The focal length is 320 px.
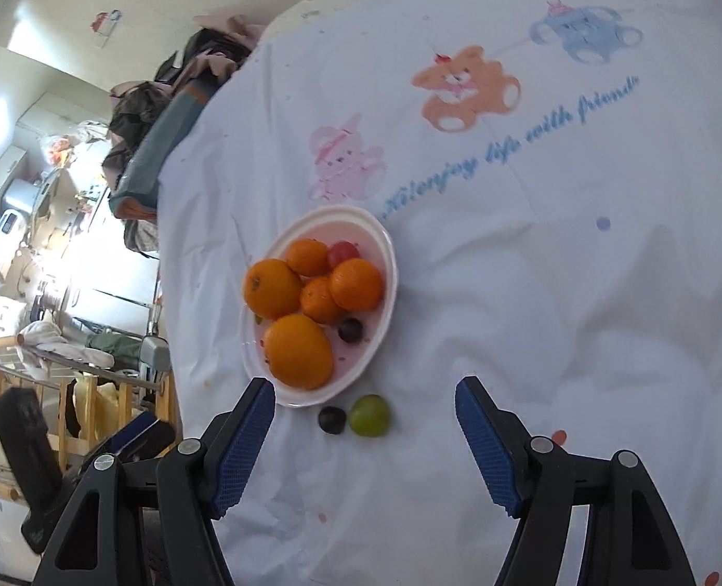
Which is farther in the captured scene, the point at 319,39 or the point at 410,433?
the point at 319,39

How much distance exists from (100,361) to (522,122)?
1607mm

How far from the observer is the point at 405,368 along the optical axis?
0.232 meters

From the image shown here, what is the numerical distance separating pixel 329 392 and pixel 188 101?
85.2 centimetres

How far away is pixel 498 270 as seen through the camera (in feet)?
0.671

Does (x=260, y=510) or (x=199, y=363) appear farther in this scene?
(x=199, y=363)

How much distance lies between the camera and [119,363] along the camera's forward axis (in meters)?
1.782

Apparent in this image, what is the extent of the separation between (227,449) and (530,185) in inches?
9.39

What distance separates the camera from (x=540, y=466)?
0.063 meters

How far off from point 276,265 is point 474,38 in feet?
1.155

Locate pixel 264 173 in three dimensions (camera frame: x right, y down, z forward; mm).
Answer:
(-144, -179, 443)

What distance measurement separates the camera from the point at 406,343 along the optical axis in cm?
23.9

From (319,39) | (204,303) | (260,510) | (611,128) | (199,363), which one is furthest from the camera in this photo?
(319,39)

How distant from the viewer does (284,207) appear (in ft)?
1.294

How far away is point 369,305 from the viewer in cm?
25.6

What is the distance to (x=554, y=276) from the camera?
0.177m

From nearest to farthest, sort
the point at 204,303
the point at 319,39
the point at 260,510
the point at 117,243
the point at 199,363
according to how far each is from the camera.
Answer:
the point at 260,510
the point at 199,363
the point at 204,303
the point at 319,39
the point at 117,243

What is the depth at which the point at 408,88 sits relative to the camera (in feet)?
1.035

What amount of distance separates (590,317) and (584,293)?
1.6cm

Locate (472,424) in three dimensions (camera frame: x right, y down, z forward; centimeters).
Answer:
(3.6, 4.3, 9.4)

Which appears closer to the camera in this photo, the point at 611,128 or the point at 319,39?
the point at 611,128

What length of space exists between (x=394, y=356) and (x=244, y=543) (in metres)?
0.267

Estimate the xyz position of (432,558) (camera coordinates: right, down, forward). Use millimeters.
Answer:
(46, 173, 152)
